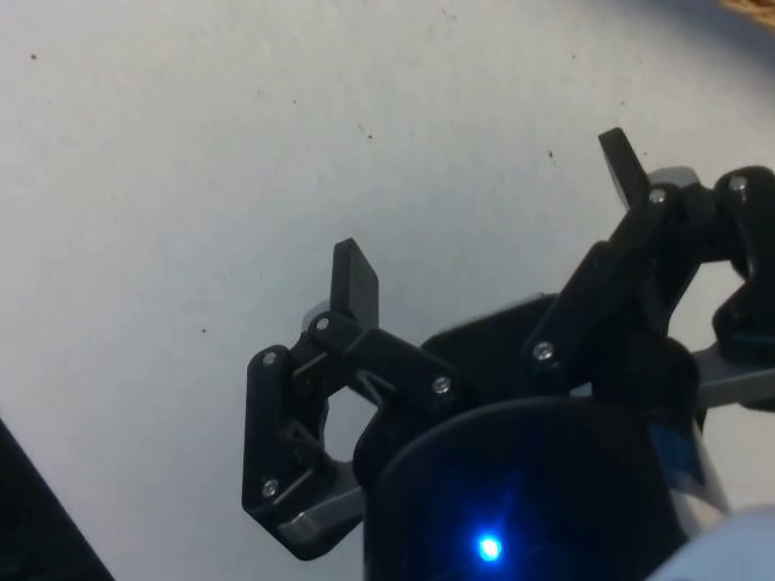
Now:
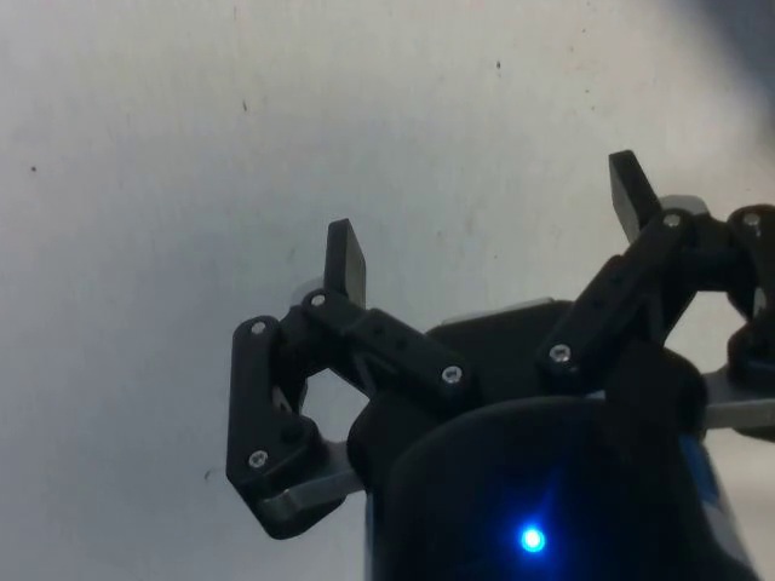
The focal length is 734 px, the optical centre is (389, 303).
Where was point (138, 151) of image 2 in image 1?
[274, 300]
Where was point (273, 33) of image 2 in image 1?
[351, 182]
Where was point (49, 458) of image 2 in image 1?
[264, 566]
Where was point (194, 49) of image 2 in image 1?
[296, 210]
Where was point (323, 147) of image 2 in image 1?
[416, 262]
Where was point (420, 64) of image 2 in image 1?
[480, 174]
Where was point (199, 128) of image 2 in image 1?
[314, 271]
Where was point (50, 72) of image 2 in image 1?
[198, 254]
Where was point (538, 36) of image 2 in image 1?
[580, 121]
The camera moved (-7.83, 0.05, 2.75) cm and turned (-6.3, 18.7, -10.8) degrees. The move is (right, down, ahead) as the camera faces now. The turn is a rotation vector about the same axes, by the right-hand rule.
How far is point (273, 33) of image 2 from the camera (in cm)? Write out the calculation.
Same point in image 1: (351, 182)
Lens distortion: small
Without the rotation = (351, 182) rotated by (6.3, -18.7, 10.8) degrees = (129, 56)
Parallax in x = 129 − 273 = -144 px
Pixels from centre = 129 − 389 = -260 px
Depth = (focal length × move right − pixels from centre × move ahead) ÷ parallax = (734 × (-7.83) − (-260) × 2.75) ÷ (-144) = (-5747.22 − (-715)) ÷ (-144) = -5032.22 ÷ (-144) = 34.9 cm
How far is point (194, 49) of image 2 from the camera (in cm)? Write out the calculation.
Same point in image 1: (296, 210)
Lens distortion: small
Without the rotation = (296, 210) rotated by (6.3, -18.7, 10.8) degrees = (59, 70)
Parallax in x = 59 − 194 = -135 px
Pixels from centre = 59 − 389 = -330 px
Depth = (focal length × move right − pixels from centre × move ahead) ÷ parallax = (734 × (-7.83) − (-330) × 2.75) ÷ (-135) = (-5747.22 − (-907.5)) ÷ (-135) = -4839.72 ÷ (-135) = 35.8 cm
